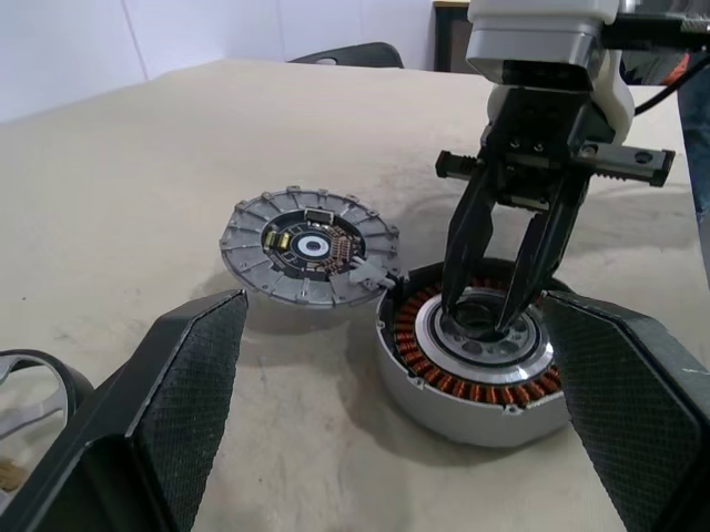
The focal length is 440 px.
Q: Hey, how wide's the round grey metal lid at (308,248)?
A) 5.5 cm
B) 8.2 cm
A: B
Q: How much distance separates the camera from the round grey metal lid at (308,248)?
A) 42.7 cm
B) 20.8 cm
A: B
